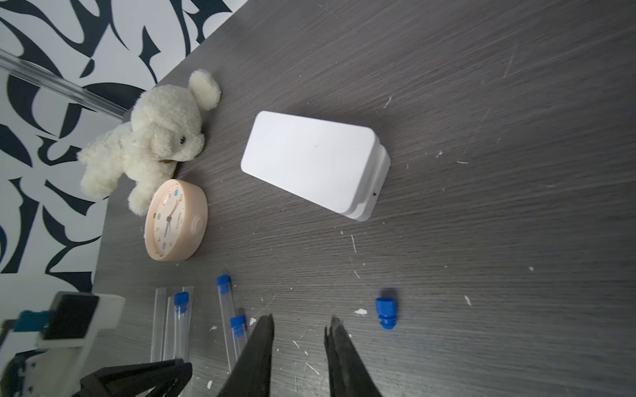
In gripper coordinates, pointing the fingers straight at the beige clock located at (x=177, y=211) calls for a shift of 0.200 m left and 0.078 m down.
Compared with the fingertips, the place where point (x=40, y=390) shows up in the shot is lower.
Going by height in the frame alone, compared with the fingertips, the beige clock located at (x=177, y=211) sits higher.
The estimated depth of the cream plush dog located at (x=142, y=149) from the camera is 0.319 m.
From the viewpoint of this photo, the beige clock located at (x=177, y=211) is 0.340 m away.
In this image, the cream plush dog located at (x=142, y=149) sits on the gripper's left.
